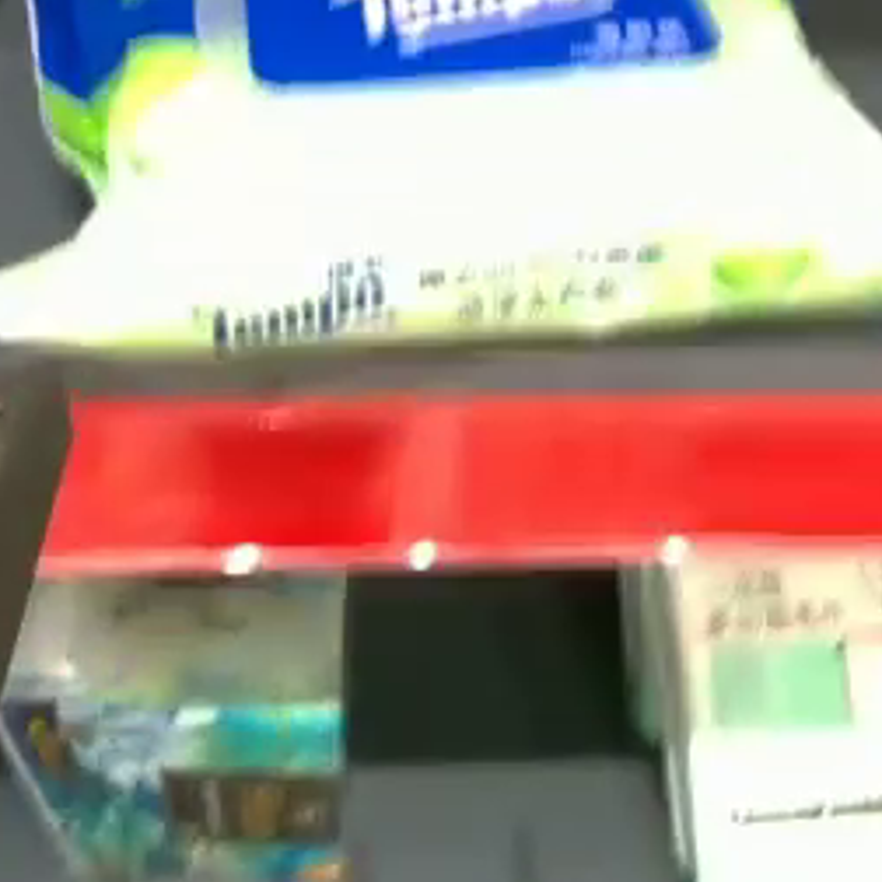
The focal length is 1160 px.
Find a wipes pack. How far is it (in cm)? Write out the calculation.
Pixel: (428, 127)
Edge pixels: (57, 151), (854, 108)
Size in pixels = sqrt((854 - 57)^2 + (151 - 108)^2) = 798 px
Real size: about 16.9 cm
Depth = focal length * real size / size in pixels = 1160 * 16.9 / 798 = 24.6 cm
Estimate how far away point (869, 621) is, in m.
0.60
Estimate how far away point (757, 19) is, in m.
0.24
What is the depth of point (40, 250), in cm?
26.5
